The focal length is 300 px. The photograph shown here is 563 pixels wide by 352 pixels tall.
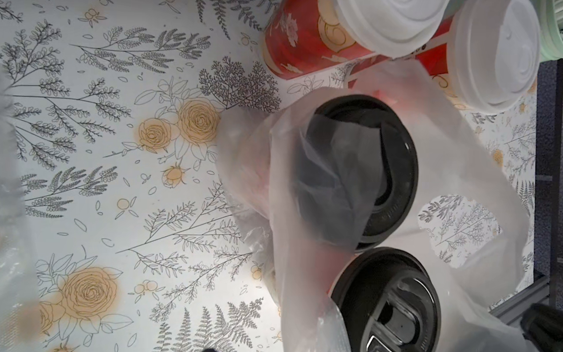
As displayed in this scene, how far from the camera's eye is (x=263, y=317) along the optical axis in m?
0.34

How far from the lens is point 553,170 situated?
593mm

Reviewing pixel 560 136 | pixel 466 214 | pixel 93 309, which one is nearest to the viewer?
pixel 93 309

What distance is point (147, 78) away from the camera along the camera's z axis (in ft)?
0.93

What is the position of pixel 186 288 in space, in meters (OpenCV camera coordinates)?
(-0.094, 0.106, 0.305)

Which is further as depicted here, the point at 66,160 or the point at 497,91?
the point at 66,160

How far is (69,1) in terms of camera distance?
10.16 inches

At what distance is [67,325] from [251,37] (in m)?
0.30

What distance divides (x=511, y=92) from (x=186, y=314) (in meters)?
0.34

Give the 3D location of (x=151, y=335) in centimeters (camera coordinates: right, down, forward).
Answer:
(-12.5, 14.5, 29.4)

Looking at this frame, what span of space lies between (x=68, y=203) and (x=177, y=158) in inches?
3.62

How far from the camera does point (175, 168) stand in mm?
296

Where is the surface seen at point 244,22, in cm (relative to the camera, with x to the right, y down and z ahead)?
(-3.6, -14.4, 31.5)

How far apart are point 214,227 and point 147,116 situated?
117 millimetres

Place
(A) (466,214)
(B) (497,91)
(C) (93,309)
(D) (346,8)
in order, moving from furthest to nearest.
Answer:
(A) (466,214)
(C) (93,309)
(B) (497,91)
(D) (346,8)

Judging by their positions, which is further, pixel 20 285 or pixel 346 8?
pixel 20 285

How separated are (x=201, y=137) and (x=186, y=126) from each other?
1.6 cm

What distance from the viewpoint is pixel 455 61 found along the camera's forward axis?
8.52 inches

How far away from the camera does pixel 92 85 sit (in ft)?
0.88

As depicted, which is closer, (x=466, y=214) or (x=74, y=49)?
(x=74, y=49)

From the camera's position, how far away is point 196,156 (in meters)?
0.30

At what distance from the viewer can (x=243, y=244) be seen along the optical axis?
1.074ft

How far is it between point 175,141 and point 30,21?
5.05 inches
